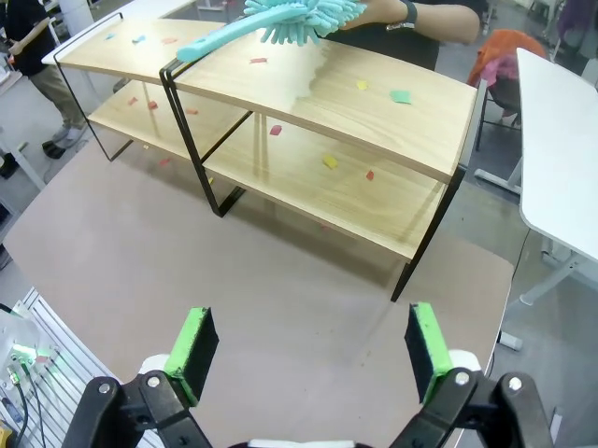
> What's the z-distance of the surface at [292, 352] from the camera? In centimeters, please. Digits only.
56.1
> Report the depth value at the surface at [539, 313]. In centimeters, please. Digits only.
138.5
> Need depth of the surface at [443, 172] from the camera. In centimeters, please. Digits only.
32.2
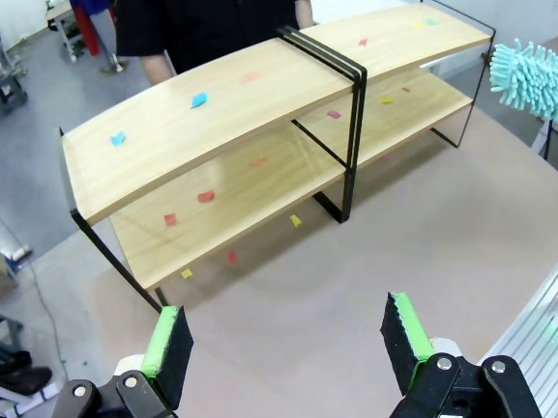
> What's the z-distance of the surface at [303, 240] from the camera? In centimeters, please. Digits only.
71.9
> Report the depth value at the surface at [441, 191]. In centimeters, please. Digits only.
76.9
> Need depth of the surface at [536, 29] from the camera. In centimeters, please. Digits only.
218.0
